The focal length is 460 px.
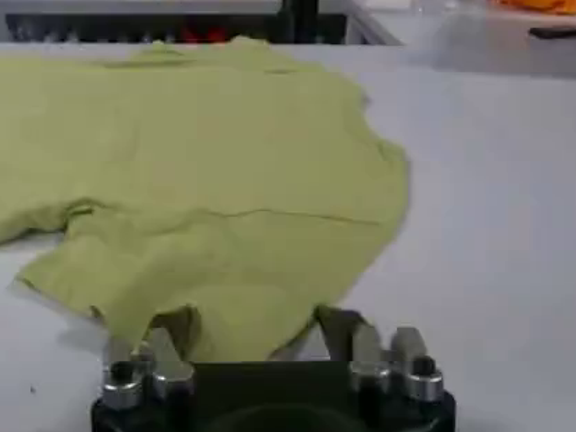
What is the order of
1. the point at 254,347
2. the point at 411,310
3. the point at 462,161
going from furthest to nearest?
the point at 462,161
the point at 411,310
the point at 254,347

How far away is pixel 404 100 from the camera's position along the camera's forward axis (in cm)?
51.3

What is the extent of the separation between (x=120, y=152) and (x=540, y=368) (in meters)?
0.323

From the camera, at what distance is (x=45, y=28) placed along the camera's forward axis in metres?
1.427

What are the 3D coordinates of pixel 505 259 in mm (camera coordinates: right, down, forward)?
(134, 27, 296)

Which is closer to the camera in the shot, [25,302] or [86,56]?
[25,302]

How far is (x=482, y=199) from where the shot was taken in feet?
1.161

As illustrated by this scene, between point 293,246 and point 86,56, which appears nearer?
point 293,246

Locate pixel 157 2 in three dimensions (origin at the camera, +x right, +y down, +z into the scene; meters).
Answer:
(-0.359, -0.585, 1.238)

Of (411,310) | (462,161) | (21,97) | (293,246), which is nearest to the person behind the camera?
(411,310)

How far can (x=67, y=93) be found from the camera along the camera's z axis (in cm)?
46.7

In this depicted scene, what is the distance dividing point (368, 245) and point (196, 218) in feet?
0.369

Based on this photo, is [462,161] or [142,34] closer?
[462,161]

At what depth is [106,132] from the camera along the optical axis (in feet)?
1.311

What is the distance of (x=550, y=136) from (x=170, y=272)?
38.9 cm

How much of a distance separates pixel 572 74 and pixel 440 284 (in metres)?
0.506

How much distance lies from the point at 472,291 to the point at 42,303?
0.238 metres

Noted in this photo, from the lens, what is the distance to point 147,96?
47.3 cm

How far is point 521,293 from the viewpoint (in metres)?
0.271

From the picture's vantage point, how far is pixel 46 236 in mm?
281

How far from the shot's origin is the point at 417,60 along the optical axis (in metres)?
0.642

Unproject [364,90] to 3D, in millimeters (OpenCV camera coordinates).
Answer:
(84, -140, 528)

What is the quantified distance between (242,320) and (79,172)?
19.5 centimetres
